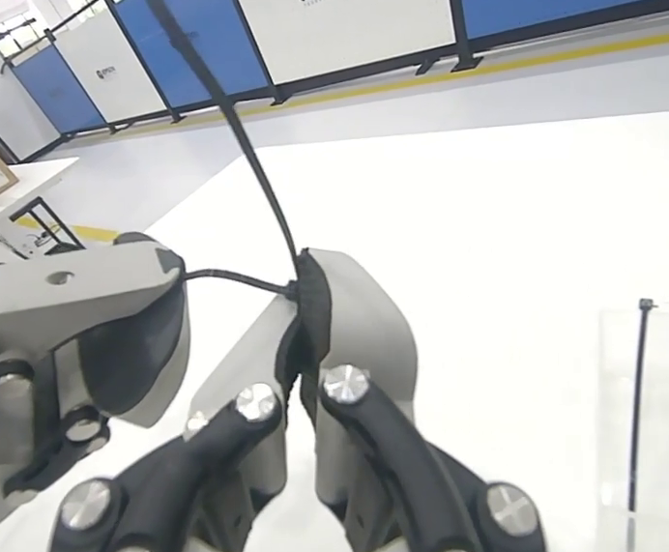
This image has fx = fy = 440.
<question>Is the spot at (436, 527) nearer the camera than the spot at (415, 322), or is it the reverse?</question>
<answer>The spot at (436, 527)</answer>
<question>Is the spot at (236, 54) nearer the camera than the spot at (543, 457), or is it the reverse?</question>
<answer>The spot at (543, 457)</answer>
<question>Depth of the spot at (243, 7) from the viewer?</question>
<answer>2.44 m</answer>
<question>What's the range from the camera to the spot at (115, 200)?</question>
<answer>2.59 m</answer>
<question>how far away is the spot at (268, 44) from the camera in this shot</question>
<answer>2.55 m</answer>
